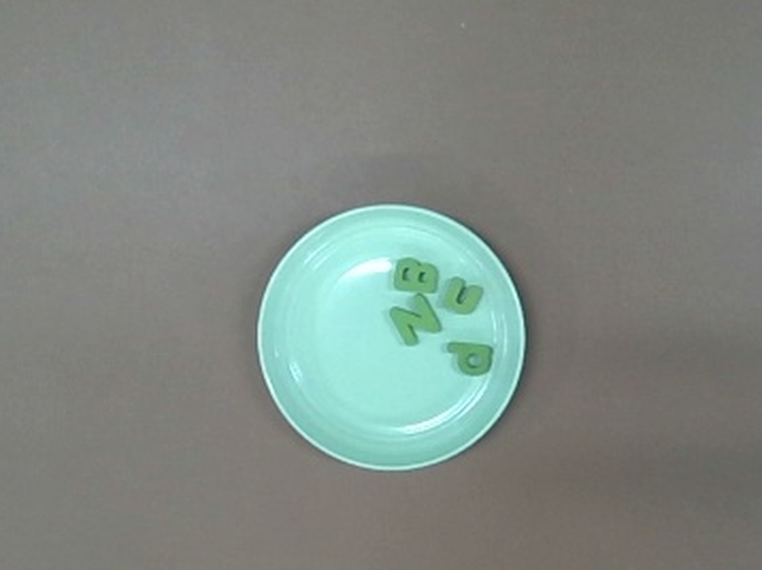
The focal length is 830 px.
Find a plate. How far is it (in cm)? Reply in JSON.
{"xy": [390, 313], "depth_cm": 63.3}
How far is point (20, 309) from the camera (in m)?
0.649
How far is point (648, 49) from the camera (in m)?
0.593
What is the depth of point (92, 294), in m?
0.644
